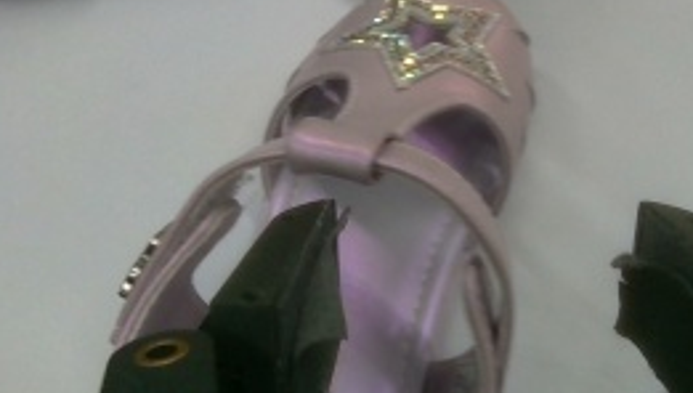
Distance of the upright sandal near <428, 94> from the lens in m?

0.145m

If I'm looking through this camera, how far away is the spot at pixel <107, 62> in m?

0.213m

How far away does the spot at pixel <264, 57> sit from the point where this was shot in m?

0.213m

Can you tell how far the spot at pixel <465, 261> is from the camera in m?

0.137m

